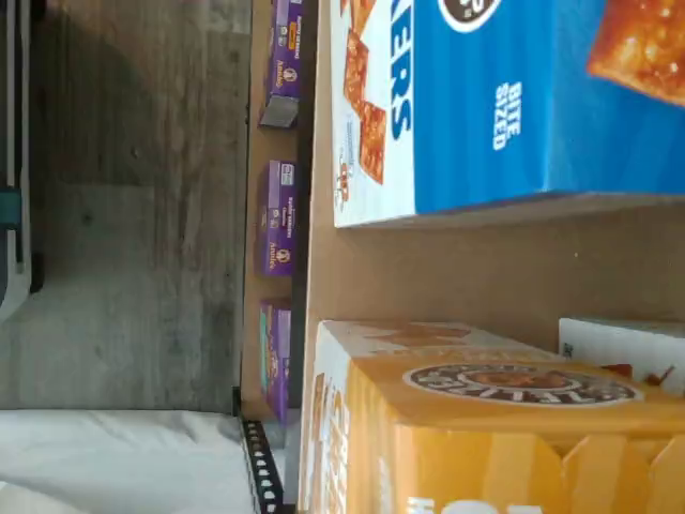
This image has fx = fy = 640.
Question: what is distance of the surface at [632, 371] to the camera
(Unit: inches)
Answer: 11.3 inches

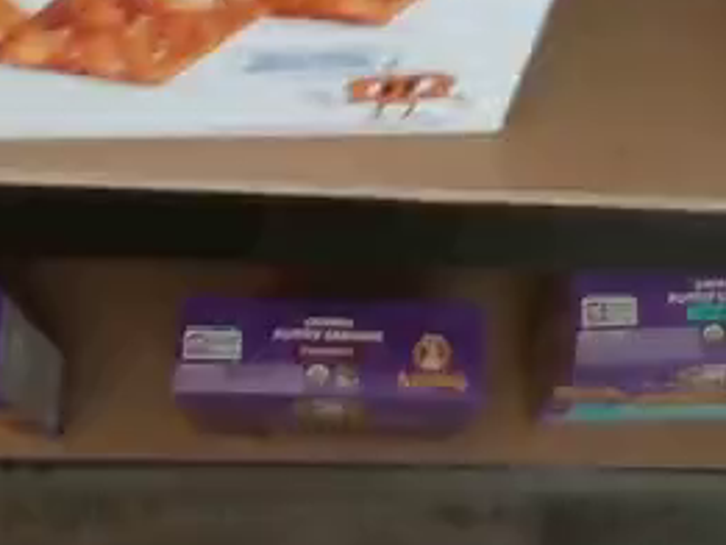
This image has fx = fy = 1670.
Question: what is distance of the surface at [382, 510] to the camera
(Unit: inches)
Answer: 39.7 inches

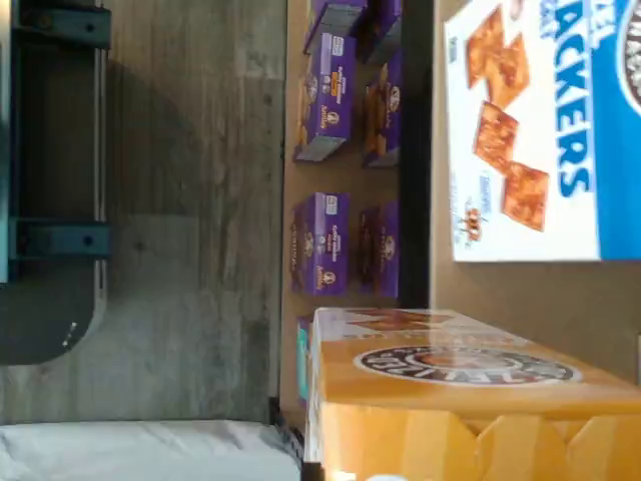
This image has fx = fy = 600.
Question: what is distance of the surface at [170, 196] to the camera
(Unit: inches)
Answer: 40.6 inches

